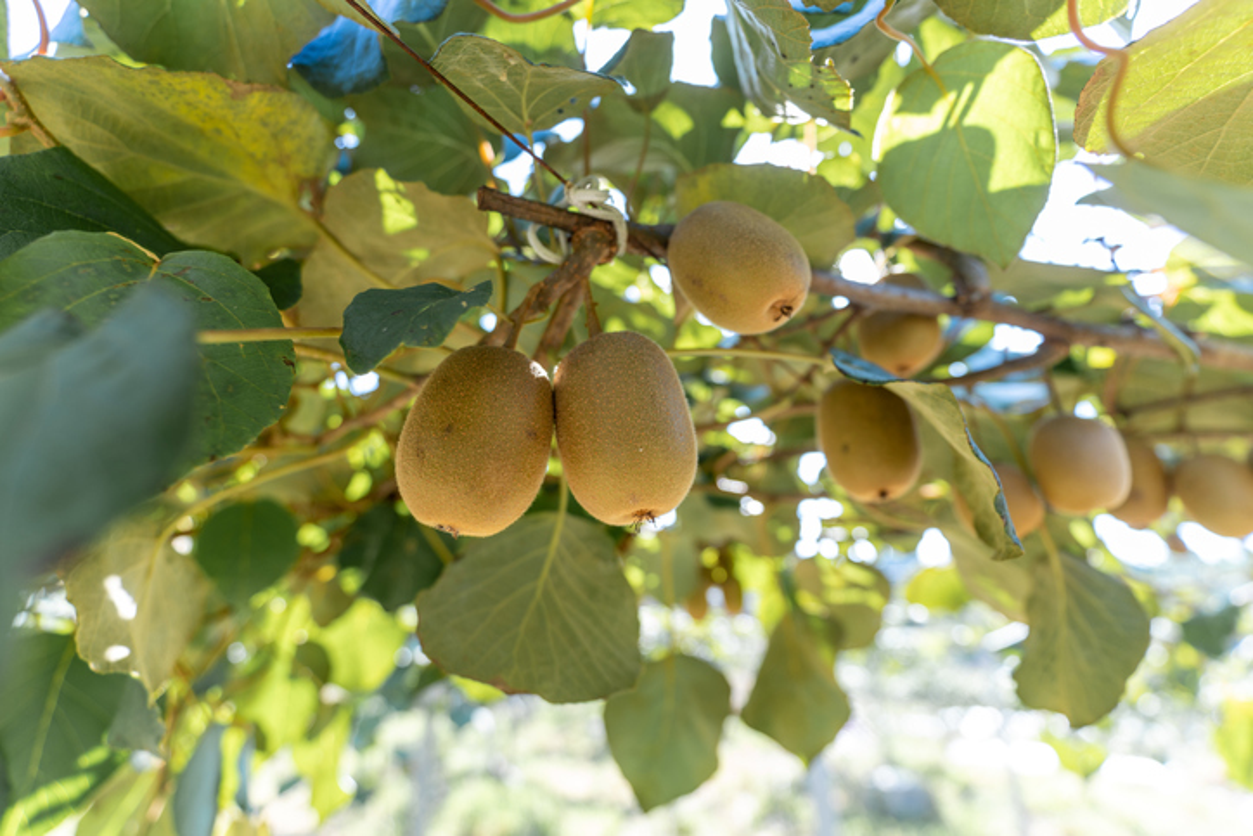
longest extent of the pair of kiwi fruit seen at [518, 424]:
10 cm
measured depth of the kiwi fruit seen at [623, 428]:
28 cm
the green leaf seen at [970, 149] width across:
9 cm
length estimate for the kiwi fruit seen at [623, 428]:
6 cm
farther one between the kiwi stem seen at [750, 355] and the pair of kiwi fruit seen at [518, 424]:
the kiwi stem
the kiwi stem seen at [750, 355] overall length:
8 cm
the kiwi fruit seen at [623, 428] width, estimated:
5 cm
